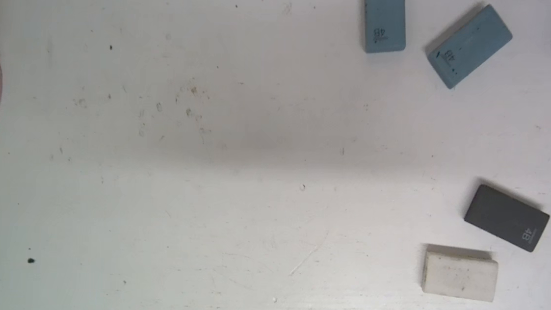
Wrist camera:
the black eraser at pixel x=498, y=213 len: 1.8 in
